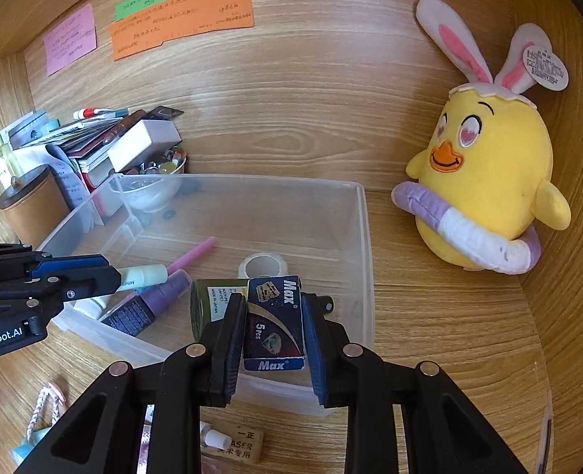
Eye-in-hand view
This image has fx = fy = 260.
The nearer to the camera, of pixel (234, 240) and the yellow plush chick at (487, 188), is the yellow plush chick at (487, 188).
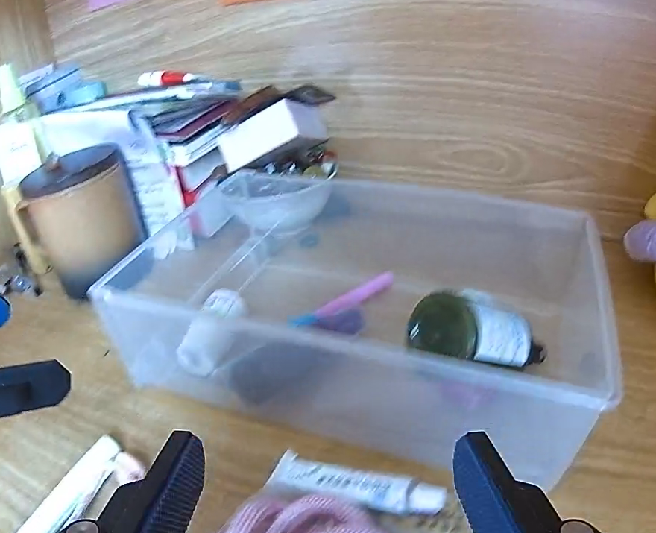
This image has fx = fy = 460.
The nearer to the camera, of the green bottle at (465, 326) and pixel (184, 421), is the green bottle at (465, 326).
